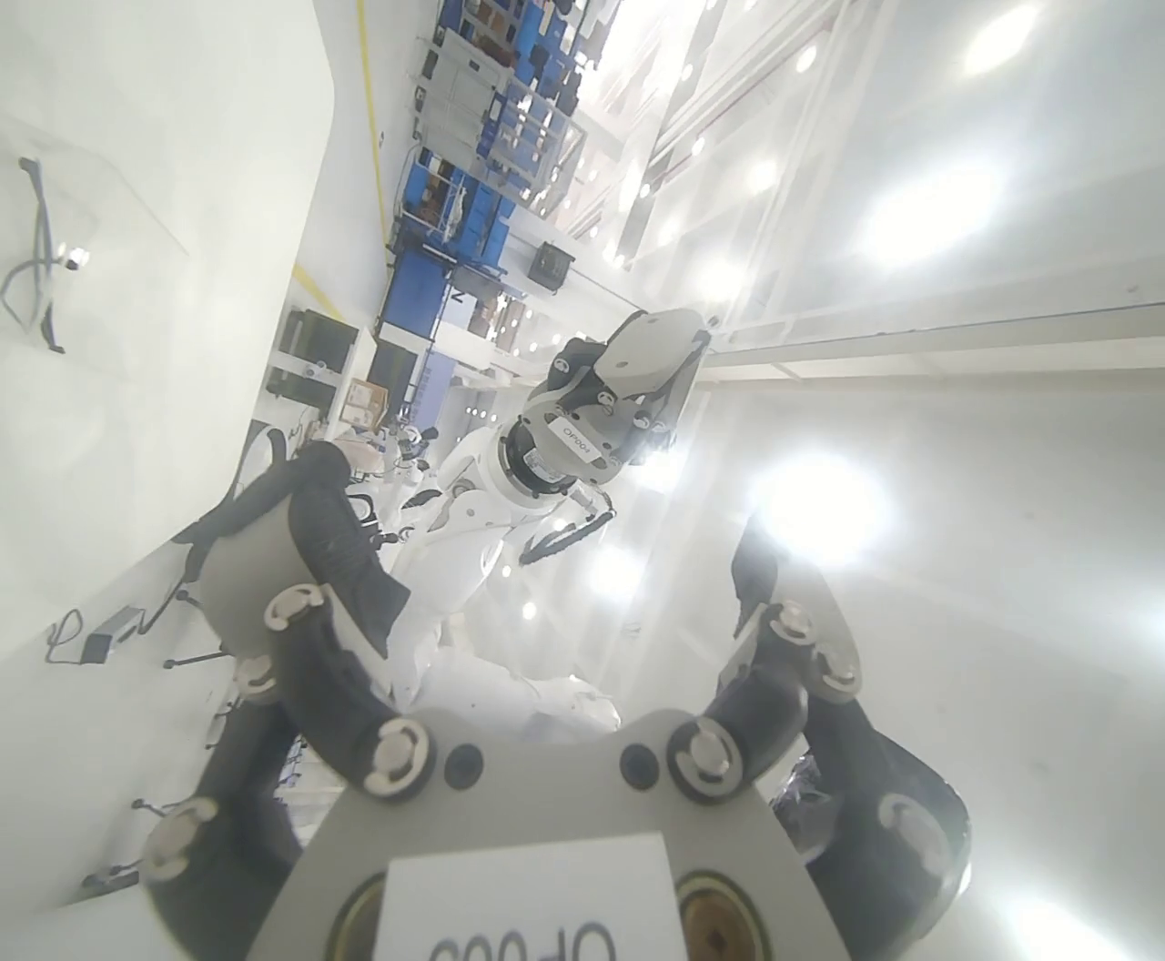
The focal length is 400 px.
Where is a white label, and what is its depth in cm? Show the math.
Position in the image: (601, 899)
Edges: (384, 897), (674, 897)
Apparent span = 674 - 384 = 290 px
Real span ≈ 3.4 cm
Distance from the camera = focal length * real span / apparent span = 400 * 3.4 / 290 = 4.7 cm
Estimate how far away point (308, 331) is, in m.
2.782
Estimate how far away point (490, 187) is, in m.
5.078
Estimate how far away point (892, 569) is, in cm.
403.9
